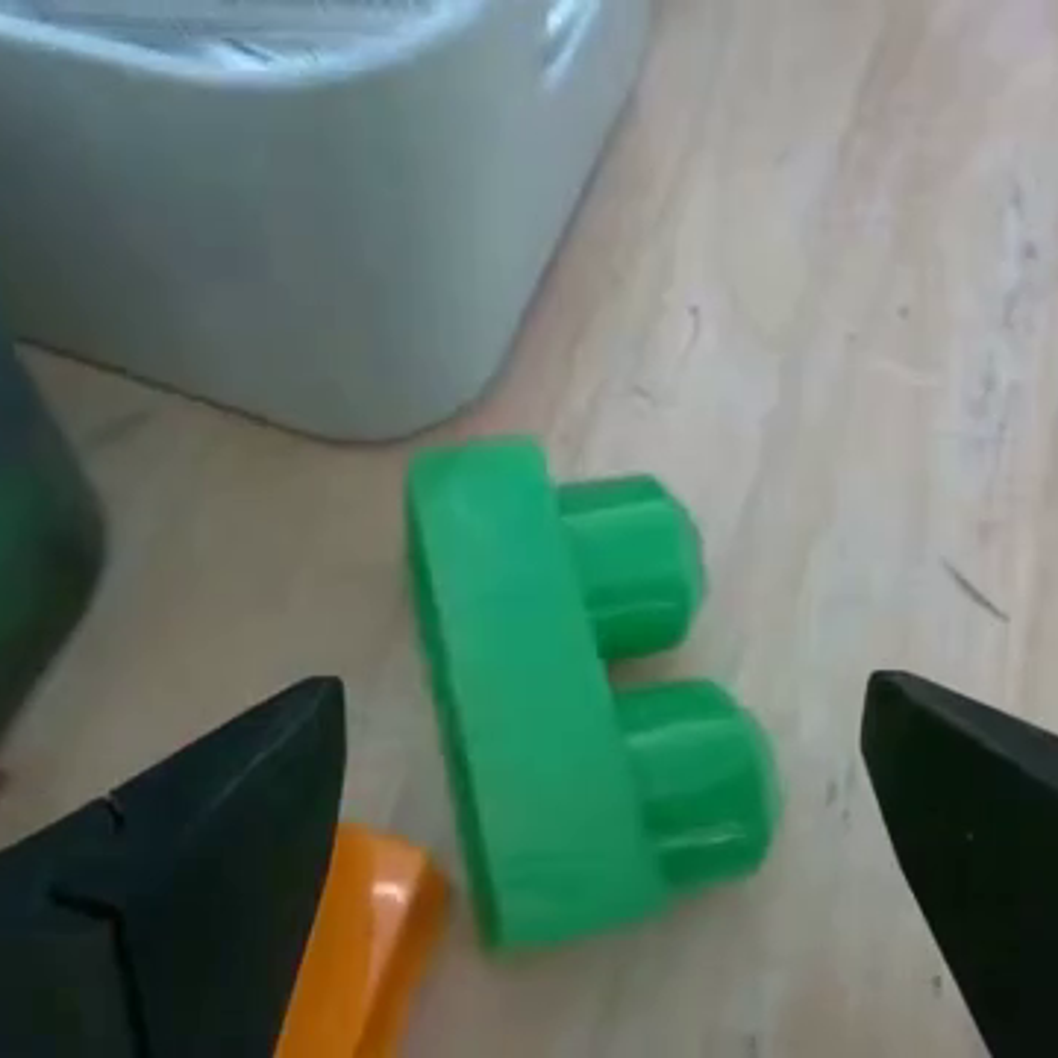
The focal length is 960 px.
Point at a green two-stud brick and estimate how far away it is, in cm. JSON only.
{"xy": [562, 692], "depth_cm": 11.7}
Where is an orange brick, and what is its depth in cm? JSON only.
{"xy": [362, 918], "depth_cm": 12.0}
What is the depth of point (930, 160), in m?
0.20
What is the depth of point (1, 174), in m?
0.13
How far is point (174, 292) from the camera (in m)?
0.14
